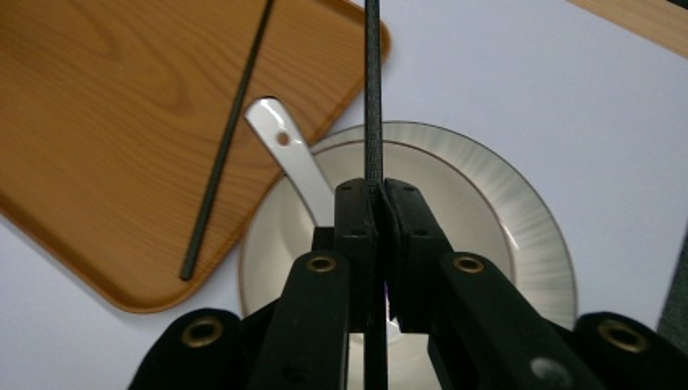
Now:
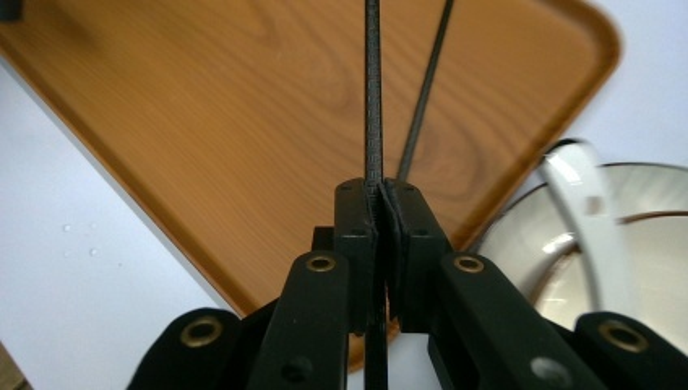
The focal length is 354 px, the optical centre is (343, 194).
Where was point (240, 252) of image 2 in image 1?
[86, 229]
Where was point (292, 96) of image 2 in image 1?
[132, 99]
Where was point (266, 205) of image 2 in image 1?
[110, 189]
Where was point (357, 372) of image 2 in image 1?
[185, 307]
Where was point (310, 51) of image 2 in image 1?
[148, 62]
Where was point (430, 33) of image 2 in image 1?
[249, 41]
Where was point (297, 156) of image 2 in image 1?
[137, 147]
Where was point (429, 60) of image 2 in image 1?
[247, 63]
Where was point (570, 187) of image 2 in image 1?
[265, 128]
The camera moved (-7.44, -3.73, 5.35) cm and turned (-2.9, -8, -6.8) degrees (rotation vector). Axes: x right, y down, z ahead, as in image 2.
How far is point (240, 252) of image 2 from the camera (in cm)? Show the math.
In image 1: (86, 229)
Lens distortion: small
Without the rotation = (86, 229) rotated by (2.9, 8, 6.8) degrees = (154, 184)
Parallax in x = 154 - 240 = -86 px
Pixels from centre = 154 - 343 = -189 px
Depth = (focal length × move right - pixels from centre × move ahead) / parallax = (354 × (-7.44) - (-189) × 5.35) / (-86) = (-2633.76 - (-1011.15)) / (-86) = -1622.61 / (-86) = 18.9 cm
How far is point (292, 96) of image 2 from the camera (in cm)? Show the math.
In image 1: (132, 99)
Lens distortion: small
Without the rotation = (132, 99) rotated by (2.9, 8, 6.8) degrees = (204, 66)
Parallax in x = 204 - 292 = -88 px
Pixels from centre = 204 - 343 = -139 px
Depth = (focal length × move right - pixels from centre × move ahead) / parallax = (354 × (-7.44) - (-139) × 5.35) / (-88) = (-2633.76 - (-743.65)) / (-88) = -1890.11 / (-88) = 21.5 cm
